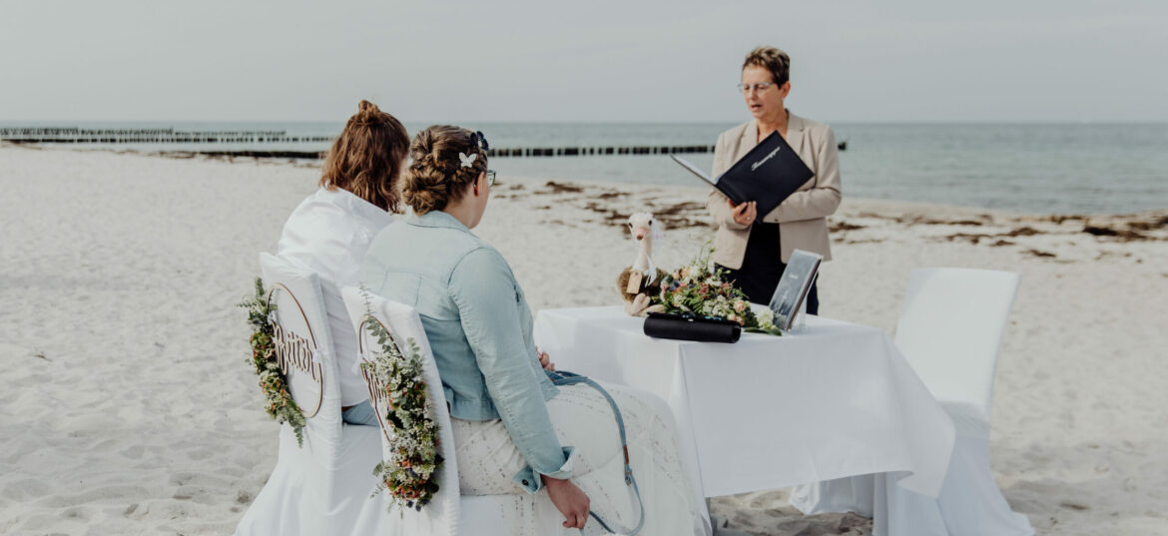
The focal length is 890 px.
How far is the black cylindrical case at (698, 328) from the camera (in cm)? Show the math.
Opposite edges: (643, 324), (741, 333)
Physical span ≈ 31.6 cm
Apparent span = √((741 − 643)² + (333 − 324)²) = 98 px
Distance = focal length × physical span ÷ apparent span = 890 × 31.6 ÷ 98 = 287.0 cm
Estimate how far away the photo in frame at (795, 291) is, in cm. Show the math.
Opposite edges: (811, 252), (779, 329)
Physical span ≈ 29.0 cm
Apparent span = √((811 − 779)² + (329 − 252)²) = 83 px
Distance = focal length × physical span ÷ apparent span = 890 × 29.0 ÷ 83 = 311.0 cm
